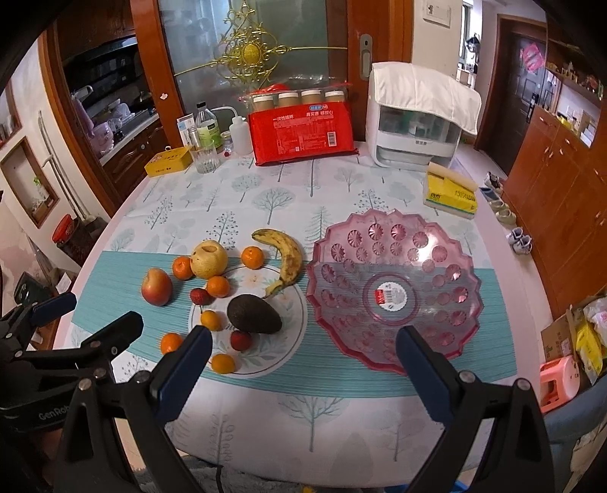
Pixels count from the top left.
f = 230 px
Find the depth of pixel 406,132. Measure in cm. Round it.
Roughly 49cm

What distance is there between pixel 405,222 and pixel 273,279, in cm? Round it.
Roughly 26cm

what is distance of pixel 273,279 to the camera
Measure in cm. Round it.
Roughly 40cm

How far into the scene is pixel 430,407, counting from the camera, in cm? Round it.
Roughly 7cm

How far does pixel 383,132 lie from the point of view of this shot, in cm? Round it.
Roughly 49cm

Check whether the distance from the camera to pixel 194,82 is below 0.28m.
No

